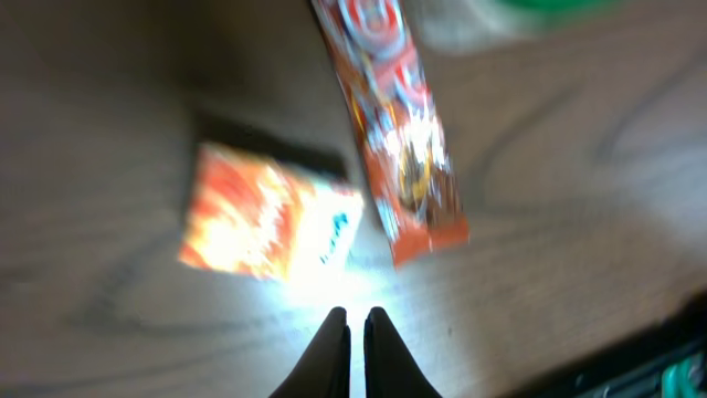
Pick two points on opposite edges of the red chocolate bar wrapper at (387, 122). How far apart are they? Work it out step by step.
True size ≈ 3.9 cm
Opposite edges: (356, 132), (433, 108)
Size in the image = √((433 - 356)² + (132 - 108)²) = 81 px
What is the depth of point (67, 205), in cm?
16.3
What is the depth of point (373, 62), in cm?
15.7
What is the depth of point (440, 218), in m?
0.19
